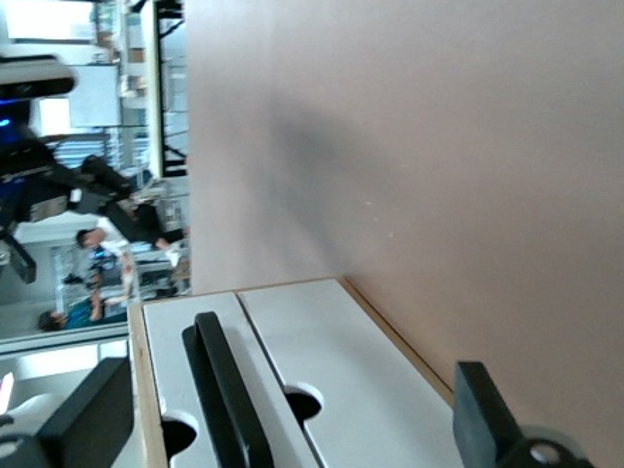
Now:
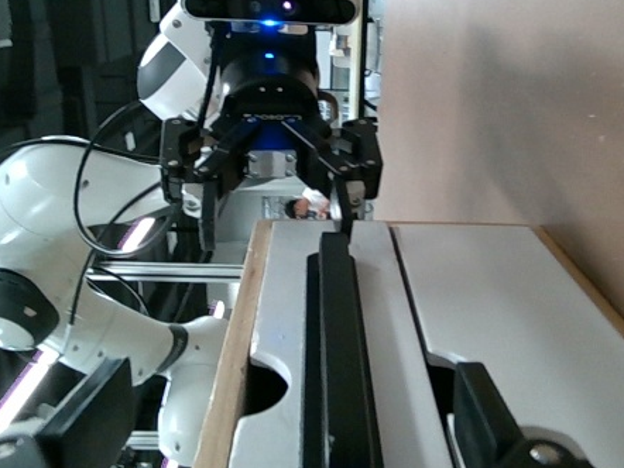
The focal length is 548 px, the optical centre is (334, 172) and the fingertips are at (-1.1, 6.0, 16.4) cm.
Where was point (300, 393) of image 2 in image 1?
[207, 432]
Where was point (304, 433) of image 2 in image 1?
[218, 455]
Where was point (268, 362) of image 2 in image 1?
[177, 416]
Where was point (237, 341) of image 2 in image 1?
[149, 406]
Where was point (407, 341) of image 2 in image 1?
[269, 382]
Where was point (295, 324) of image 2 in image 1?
[188, 385]
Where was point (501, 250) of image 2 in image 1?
[319, 300]
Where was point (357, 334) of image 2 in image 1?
[245, 383]
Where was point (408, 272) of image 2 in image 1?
[258, 330]
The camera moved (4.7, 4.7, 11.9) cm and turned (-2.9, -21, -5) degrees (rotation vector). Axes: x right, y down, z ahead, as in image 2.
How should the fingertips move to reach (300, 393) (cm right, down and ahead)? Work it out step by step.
Match in image 1: (207, 432)
Lens distortion: small
With the camera's turn undone = (207, 432) rotated by (2.9, 21, 5) degrees = (391, 390)
Shift in x = 391 - 300 = 91 px
Pixels from centre = 391 - 334 = 57 px
Depth = (focal length · move right - pixels from centre · move ahead) / shift = (548 · 4.7 - 57 · 11.9) / 91 = (2575.6 - 678.3) / 91 = 1897.3 / 91 = 20.8 cm
Right of the camera = (x - centre x) · depth / focal length = (300 - 334) · 20.8 / 548 = -1.3 cm
Down from the camera = (y - centre y) · depth / focal length = (393 - 172) · 20.8 / 548 = 8.4 cm
From the fingertips = (right, down, depth) - fingertips = (-1.3, 8.4, 20.8) - (-1.1, 6.0, 16.4) = (-0.2, 2.4, 4.4) cm
Would the fingertips close on that exact spot? no
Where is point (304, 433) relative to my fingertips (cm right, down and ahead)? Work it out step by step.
Match in image 1: (218, 455)
Lens distortion: small
With the camera's turn undone = (218, 455) rotated by (2.9, 21, 5) degrees = (399, 414)
Shift in x = 399 - 304 = 95 px
Pixels from centre = 399 - 334 = 65 px
Depth = (focal length · move right - pixels from centre · move ahead) / shift = (548 · 4.7 - 65 · 11.9) / 95 = (2575.6 - 773.5) / 95 = 1802.1 / 95 = 19.0 cm
Right of the camera = (x - centre x) · depth / focal length = (304 - 334) · 19.0 / 548 = -1.0 cm
Down from the camera = (y - centre y) · depth / focal length = (433 - 172) · 19.0 / 548 = 9.0 cm
From the fingertips = (right, down, depth) - fingertips = (-1.0, 9.0, 19.0) - (-1.1, 6.0, 16.4) = (0.1, 3.0, 2.6) cm
Would the fingertips close on that exact spot? no
